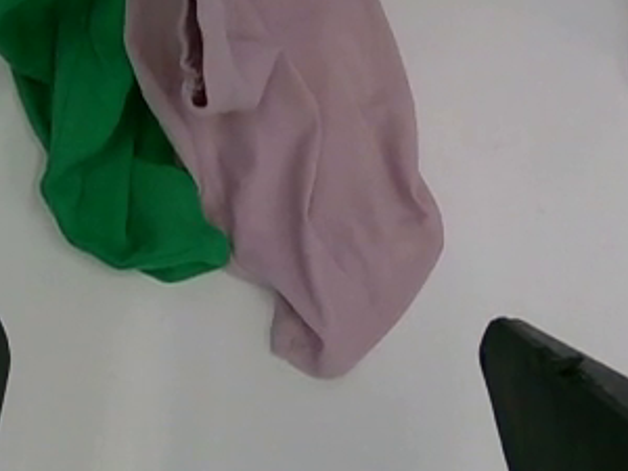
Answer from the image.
does the surface at <503, 17> exceed 300 mm in distance from the camera
True or false?
Answer: True
Am I right that the surface at <465, 285> is closer to the camera than the surface at <618, 111>, or not? True or false?
Answer: True
what is distance of the surface at <174, 356> to the camera
Answer in mm. No need to be exact.
Answer: 449 mm
What distance separates the surface at <618, 111> from the surface at <465, 285>? Answer in mm. No need to be exact.
Answer: 190 mm
Work out how far the surface at <216, 344> is from the camera's viewpoint. Answer in mm. No need to be exact.
Answer: 458 mm
please estimate depth for the surface at <97, 185>
Answer in mm. No need to be exact.
Answer: 447 mm
What is the Euclidean distance between the surface at <216, 344> and the surface at <174, 356>? Answer in mm. No need to be exact.
Answer: 25 mm
What's the camera depth reading for the surface at <49, 212>? Answer in mm. No need to be exact.
Answer: 463 mm
